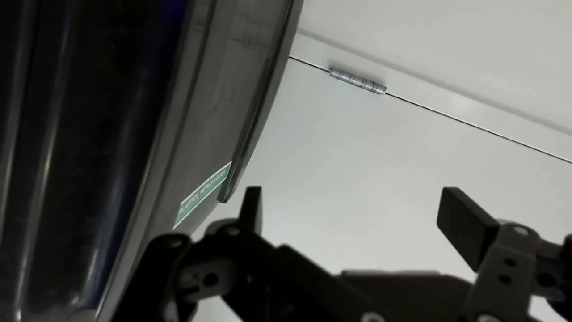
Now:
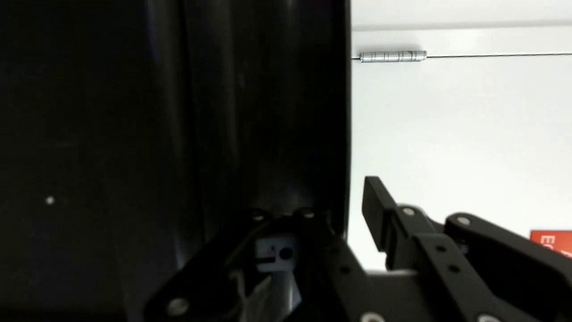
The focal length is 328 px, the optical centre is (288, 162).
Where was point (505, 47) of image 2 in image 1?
[453, 111]
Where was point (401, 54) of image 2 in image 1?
[365, 81]
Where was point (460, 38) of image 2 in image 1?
[419, 88]
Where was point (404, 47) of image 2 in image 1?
[370, 77]
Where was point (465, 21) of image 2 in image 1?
[428, 75]
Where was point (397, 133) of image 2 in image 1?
[339, 149]
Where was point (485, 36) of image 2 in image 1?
[440, 94]
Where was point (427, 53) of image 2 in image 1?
[387, 90]
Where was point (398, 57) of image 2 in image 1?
[361, 83]
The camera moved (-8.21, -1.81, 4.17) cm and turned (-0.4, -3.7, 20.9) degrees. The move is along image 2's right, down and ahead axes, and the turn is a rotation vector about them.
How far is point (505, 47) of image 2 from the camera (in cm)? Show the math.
Same point in image 1: (453, 111)
Lens distortion: small
Corrected for the turn = (453, 111) rotated by (0.4, 3.7, -20.9) degrees = (449, 46)
Disparity in x = 449 - 505 = -56 px
Pixels from centre = 449 - 288 = 161 px
Depth = (focal length · move right - pixels from centre · move ahead) / disparity = (328 · (-8.21) - 161 · 4.17) / (-56) = (-2692.88 - 671.37) / (-56) = -3364.25 / (-56) = 60.1 cm
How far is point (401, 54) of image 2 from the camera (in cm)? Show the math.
Same point in image 1: (365, 81)
Lens distortion: small
Corrected for the turn = (365, 81) rotated by (0.4, 3.7, -20.9) degrees = (352, 51)
Disparity in x = 352 - 401 = -49 px
Pixels from centre = 352 - 288 = 64 px
Depth = (focal length · move right - pixels from centre · move ahead) / disparity = (328 · (-8.21) - 64 · 4.17) / (-49) = (-2692.88 - 266.88) / (-49) = -2959.76 / (-49) = 60.4 cm
